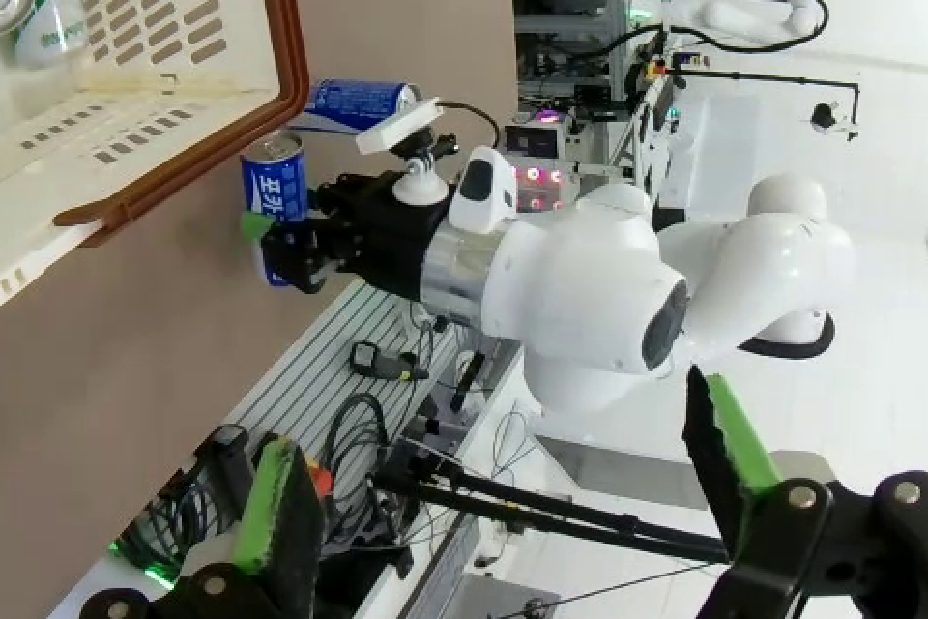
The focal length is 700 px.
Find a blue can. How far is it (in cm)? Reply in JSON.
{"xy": [345, 105], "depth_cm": 62.5}
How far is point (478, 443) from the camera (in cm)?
136.7
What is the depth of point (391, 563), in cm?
109.7
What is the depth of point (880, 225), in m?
4.421
